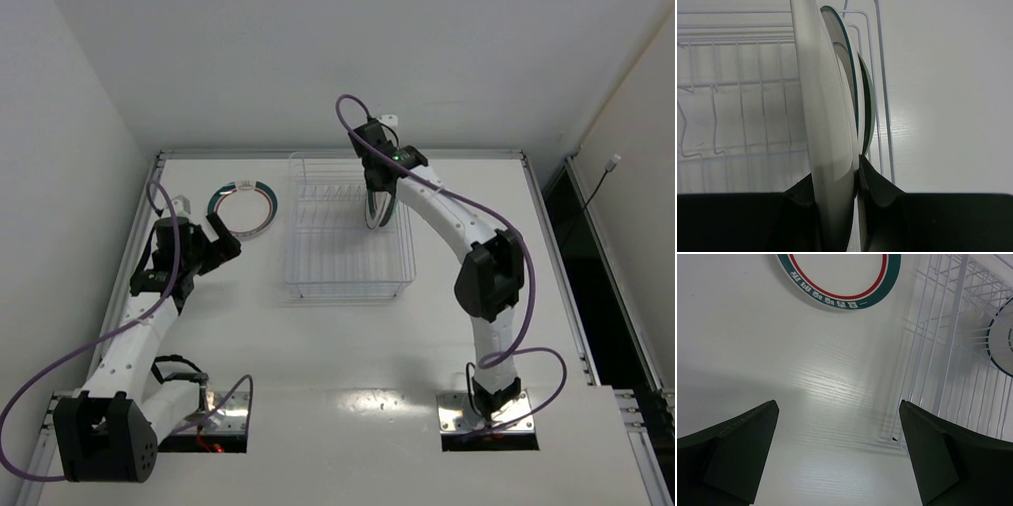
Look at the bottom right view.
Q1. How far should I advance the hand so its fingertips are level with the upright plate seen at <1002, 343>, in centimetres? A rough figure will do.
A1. 23 cm.

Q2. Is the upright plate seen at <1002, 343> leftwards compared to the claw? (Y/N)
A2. N.

